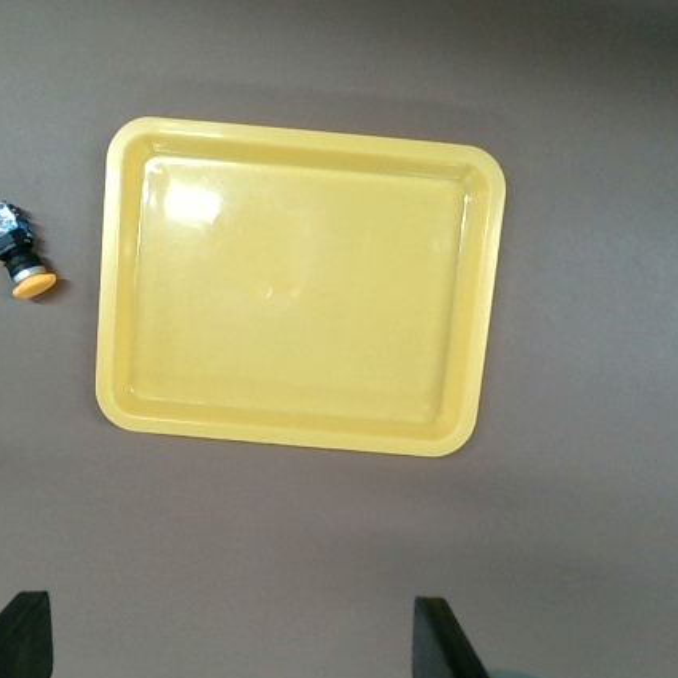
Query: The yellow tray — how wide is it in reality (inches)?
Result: 13.2 in
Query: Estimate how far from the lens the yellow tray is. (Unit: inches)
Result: 21.7 in
